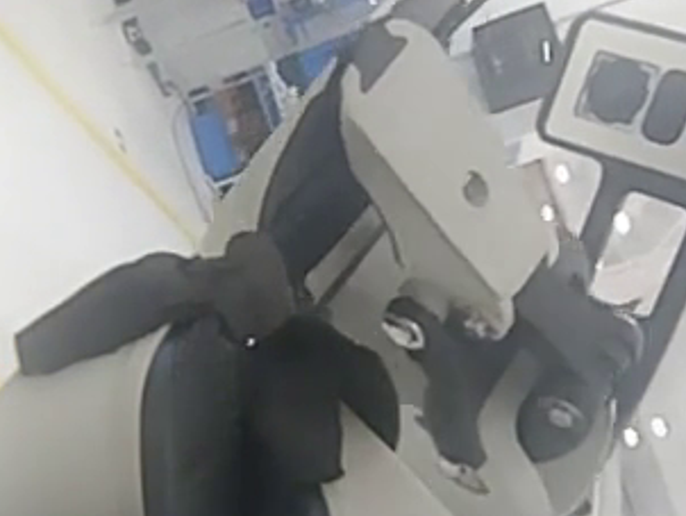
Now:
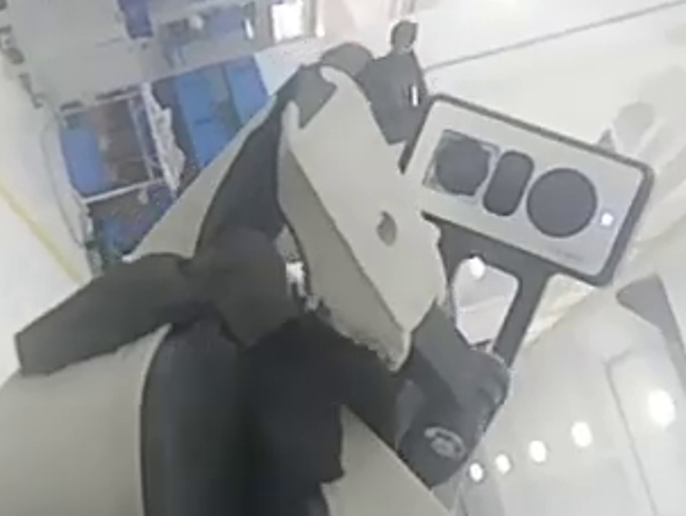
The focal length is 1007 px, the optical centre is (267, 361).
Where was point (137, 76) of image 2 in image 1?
[262, 55]
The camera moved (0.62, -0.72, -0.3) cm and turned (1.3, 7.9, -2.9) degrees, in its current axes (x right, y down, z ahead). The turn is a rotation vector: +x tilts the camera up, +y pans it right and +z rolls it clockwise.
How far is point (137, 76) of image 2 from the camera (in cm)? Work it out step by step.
Match in image 1: (262, 55)
Lens distortion: small
With the camera's turn undone = (262, 55) rotated by (-1.3, -7.9, 2.9) degrees = (138, 74)
Shift in y = 74 - 76 = -2 px, too small to triangulate
Estimated depth: about 638.6 cm
